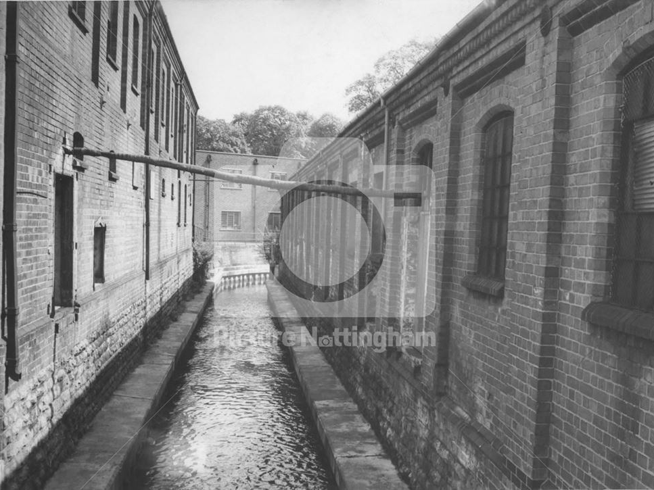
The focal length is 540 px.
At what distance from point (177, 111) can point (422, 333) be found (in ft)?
50.7

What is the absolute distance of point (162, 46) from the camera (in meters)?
14.7

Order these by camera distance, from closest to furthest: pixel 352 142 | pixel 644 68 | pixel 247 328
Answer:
pixel 644 68, pixel 352 142, pixel 247 328

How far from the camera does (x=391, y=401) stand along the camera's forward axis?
23.6 feet

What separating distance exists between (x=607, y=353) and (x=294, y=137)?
50.0 m

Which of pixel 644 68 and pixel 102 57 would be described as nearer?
pixel 644 68

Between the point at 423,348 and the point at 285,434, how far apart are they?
145 inches

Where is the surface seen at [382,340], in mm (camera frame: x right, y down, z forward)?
(814, 1400, 7898)

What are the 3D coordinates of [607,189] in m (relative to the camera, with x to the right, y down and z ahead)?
(1.76, -0.35, 3.38)

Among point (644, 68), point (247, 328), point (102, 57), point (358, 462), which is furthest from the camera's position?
point (247, 328)

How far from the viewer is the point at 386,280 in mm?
7855

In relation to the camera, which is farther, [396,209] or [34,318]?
[396,209]

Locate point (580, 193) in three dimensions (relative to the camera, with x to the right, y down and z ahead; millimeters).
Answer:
(1690, -342, 3590)

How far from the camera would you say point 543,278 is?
12.4 feet

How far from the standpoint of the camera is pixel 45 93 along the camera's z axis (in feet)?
18.6

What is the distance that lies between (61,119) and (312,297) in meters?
10.4

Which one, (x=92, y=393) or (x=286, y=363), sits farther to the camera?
(x=286, y=363)

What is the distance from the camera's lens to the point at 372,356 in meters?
8.29

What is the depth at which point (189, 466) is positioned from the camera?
24.4 ft

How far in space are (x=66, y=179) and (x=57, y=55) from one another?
1.50 m

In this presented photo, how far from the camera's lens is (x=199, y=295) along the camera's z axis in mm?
20978

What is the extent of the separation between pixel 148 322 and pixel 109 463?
611 cm

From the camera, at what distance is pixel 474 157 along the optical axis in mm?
5280
